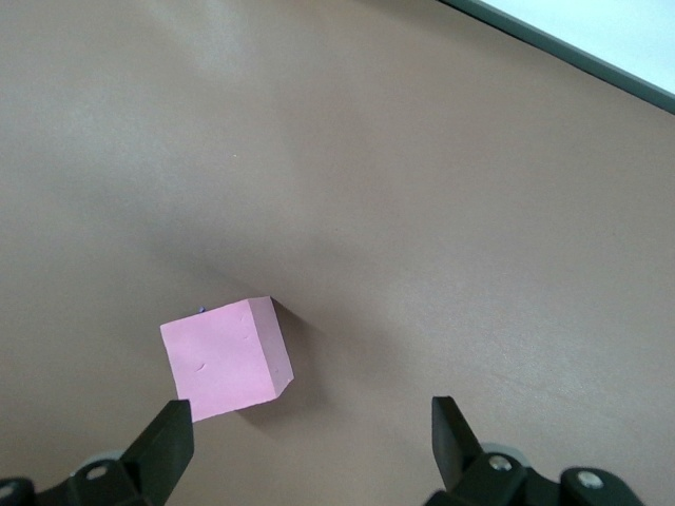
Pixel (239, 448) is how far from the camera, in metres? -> 0.301 metres
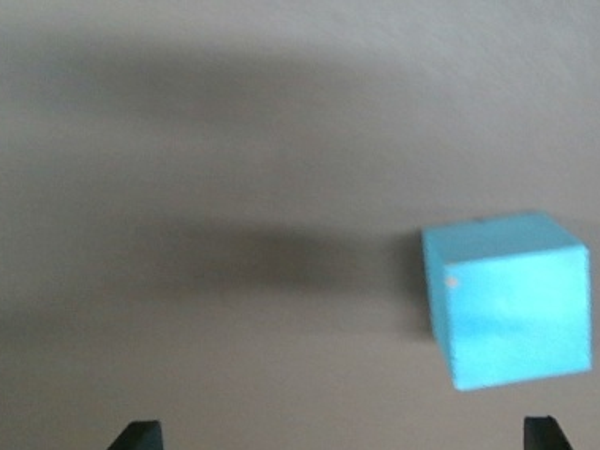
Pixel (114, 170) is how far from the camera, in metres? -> 0.301 metres
